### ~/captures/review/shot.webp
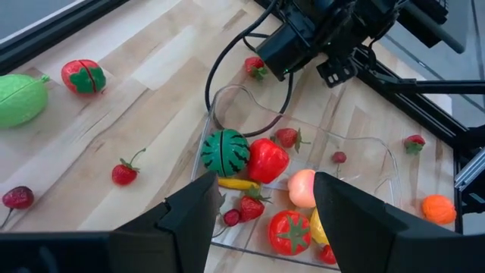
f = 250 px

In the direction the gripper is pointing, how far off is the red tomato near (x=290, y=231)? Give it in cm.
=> Ignoring sideways offset, the red tomato near (x=290, y=231) is ahead of the fingertips along the gripper's pointing direction by 13.7 centimetres.
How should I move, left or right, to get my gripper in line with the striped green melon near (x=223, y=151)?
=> With the gripper as reference, the striped green melon near (x=223, y=151) sits to the left.
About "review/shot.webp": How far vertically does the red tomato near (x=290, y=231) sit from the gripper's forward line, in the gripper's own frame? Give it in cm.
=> To line the gripper up with the red tomato near (x=290, y=231) in its own frame, it must move 14.6 centimetres down.
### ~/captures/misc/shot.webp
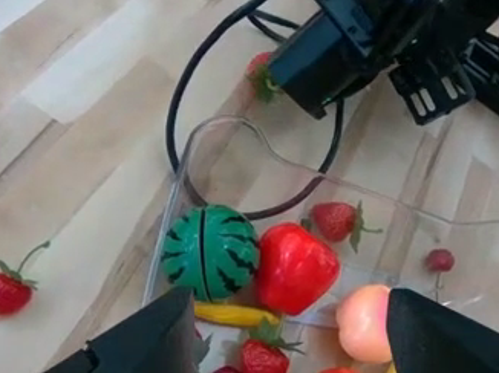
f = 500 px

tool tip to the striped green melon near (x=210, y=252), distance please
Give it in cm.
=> Measured at the fingertips, my distance to the striped green melon near (x=210, y=252) is 18.2 centimetres.
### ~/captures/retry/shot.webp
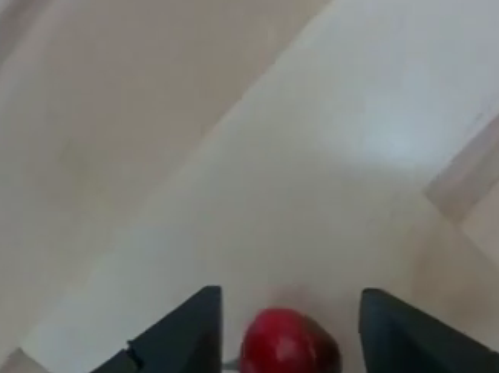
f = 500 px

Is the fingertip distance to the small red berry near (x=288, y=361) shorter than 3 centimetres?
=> Yep
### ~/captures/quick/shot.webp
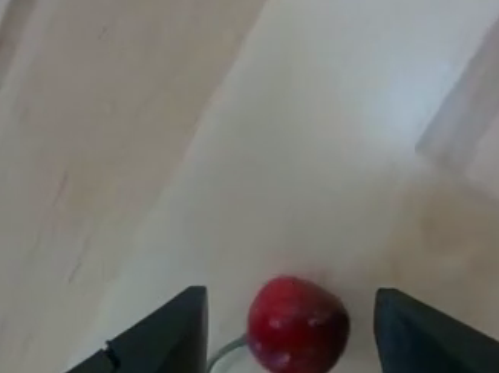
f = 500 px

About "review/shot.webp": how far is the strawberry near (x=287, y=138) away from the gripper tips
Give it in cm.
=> Straight-line range from the fingertips to the strawberry near (x=287, y=138): 28.1 centimetres.
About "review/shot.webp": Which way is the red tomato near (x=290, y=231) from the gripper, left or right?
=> Relative to the gripper, the red tomato near (x=290, y=231) is on the right.
